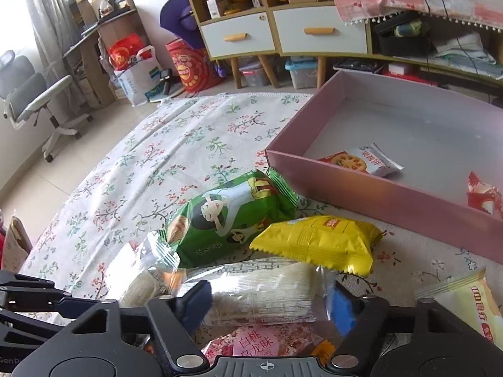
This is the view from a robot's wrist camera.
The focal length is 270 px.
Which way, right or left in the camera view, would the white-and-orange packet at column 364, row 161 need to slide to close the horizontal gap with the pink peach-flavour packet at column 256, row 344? left
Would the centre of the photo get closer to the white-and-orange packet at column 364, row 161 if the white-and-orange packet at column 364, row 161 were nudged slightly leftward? yes
